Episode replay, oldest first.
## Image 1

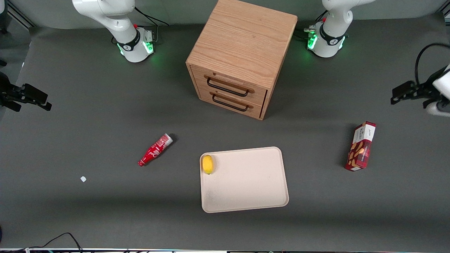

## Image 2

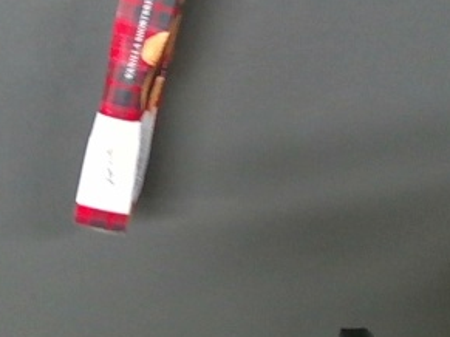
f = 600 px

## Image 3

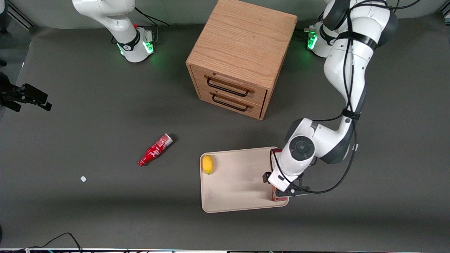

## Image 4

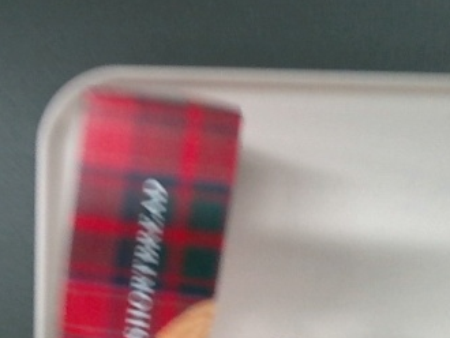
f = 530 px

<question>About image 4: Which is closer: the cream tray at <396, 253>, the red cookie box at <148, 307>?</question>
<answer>The red cookie box</answer>
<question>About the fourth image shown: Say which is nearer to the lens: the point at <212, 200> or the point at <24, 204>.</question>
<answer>The point at <212, 200></answer>
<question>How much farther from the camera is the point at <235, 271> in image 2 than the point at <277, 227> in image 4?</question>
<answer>0.340 m</answer>
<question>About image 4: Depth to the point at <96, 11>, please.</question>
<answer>Roughly 0.231 m</answer>
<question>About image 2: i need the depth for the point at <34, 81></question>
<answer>Roughly 0.527 m</answer>
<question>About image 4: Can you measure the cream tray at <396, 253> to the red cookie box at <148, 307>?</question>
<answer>Roughly 0.155 m</answer>
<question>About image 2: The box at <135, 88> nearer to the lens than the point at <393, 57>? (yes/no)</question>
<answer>Yes</answer>
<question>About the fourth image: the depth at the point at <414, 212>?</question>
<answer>Roughly 0.253 m</answer>
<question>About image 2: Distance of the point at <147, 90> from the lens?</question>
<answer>Roughly 0.439 m</answer>
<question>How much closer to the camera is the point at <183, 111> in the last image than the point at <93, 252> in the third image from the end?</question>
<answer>0.434 m</answer>
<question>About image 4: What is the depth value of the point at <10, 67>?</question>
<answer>Roughly 0.224 m</answer>
